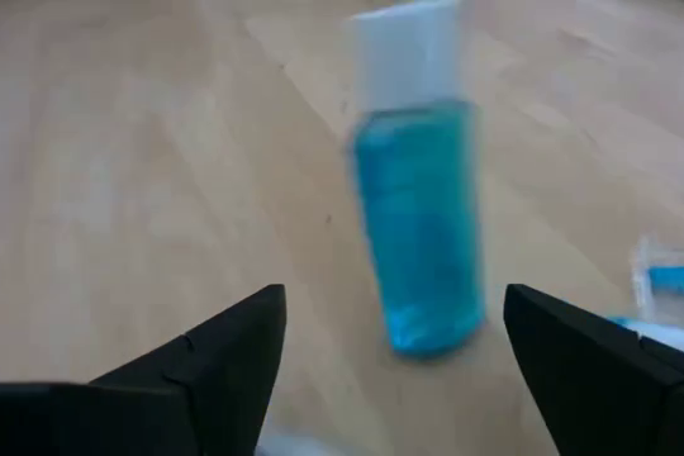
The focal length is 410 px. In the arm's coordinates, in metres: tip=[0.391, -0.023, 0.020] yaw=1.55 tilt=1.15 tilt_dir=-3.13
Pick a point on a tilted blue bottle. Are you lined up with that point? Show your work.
Tilted blue bottle: at (421, 253)
Going straight down, the gripper lands at: (395, 327)
Gap right in the picture ~ 0.008 m
Gap up in the picture ~ 0.009 m
Picture right, in the arm's axes = (cos(yaw), sin(yaw)) = (cos(1.55), sin(1.55)) = (0.021, 1.000)
Picture up, in the arm's axes = (-sin(yaw), cos(yaw)) = (-1.000, 0.021)
Move = gap right * picture right + gap up * picture up = 0.008 * (0.021, 1.000) + 0.009 * (-1.000, 0.021) = (-0.009, 0.008) m
New position = tip + move = (0.391, -0.023) + (-0.009, 0.008) = (0.382, -0.015) m
Length of the move = sqrt((-0.009)**2 + 0.008**2) = 0.012 m
Lined up (within 0.02 m)? 0.012 < 0.02, so yes
